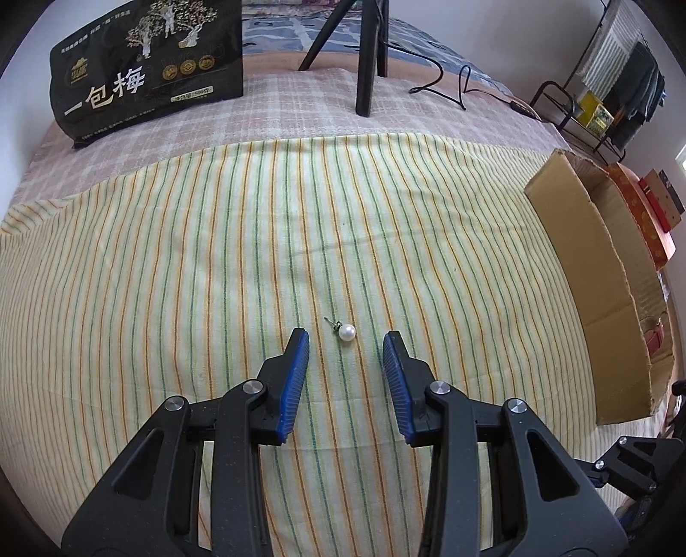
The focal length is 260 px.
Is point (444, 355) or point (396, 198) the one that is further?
point (396, 198)

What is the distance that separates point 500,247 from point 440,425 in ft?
0.513

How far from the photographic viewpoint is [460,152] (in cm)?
21.4

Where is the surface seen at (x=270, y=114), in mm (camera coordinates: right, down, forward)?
(-68, -143, 207)

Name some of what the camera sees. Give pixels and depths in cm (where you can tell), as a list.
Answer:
- white pearl stud earring [346, 332]: 12.5 cm
- black snack bag [146, 73]
- black tripod [365, 56]: 20.4 cm
- shelf rack [570, 103]
- cardboard box [600, 279]

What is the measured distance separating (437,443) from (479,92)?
0.528 m

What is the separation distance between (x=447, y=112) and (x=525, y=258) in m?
0.212

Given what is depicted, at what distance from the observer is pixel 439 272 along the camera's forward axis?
0.155 m

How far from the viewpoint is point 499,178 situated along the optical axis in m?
0.216

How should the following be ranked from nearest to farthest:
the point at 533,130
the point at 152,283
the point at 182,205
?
the point at 152,283 < the point at 182,205 < the point at 533,130

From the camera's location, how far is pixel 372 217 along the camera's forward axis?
6.47 inches

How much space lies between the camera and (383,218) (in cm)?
16.5

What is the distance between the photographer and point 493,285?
15.6cm

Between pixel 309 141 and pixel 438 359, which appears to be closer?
pixel 438 359

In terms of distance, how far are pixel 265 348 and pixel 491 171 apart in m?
0.249

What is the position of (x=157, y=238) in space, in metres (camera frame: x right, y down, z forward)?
(-0.114, -0.020, 0.133)

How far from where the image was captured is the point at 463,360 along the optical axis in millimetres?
130

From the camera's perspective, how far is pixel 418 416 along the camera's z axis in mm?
68
